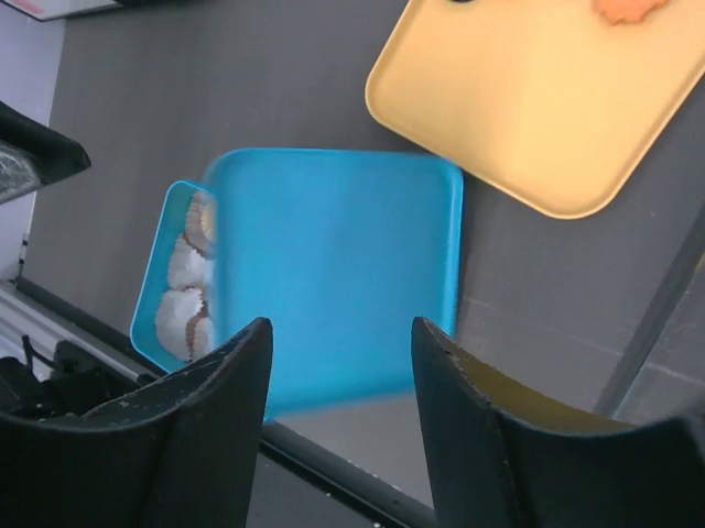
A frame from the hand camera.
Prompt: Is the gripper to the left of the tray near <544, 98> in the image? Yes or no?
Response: Yes

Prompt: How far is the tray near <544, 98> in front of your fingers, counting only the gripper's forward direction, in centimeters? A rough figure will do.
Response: 23 cm

